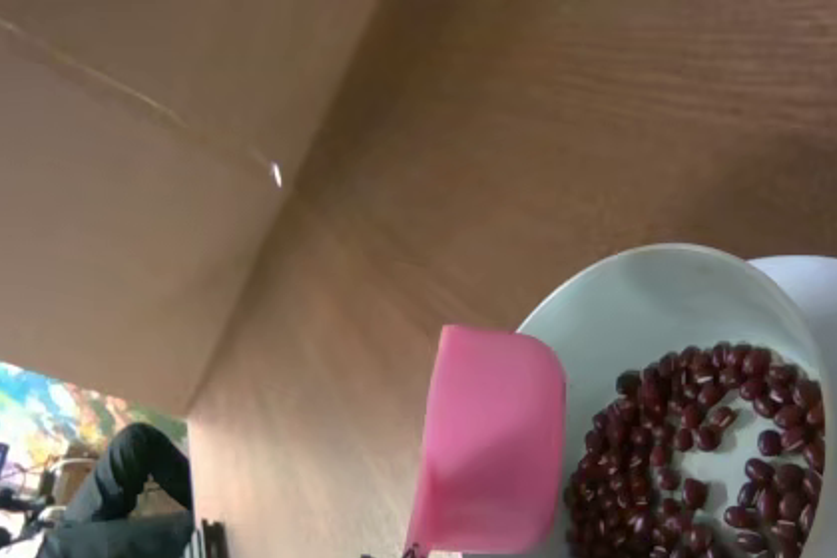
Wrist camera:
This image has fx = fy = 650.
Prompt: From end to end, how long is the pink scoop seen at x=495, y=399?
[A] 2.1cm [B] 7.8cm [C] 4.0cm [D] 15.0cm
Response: C

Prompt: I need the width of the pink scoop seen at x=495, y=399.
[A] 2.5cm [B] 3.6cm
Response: A

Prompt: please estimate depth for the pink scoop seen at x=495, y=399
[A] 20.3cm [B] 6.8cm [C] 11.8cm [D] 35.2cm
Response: C

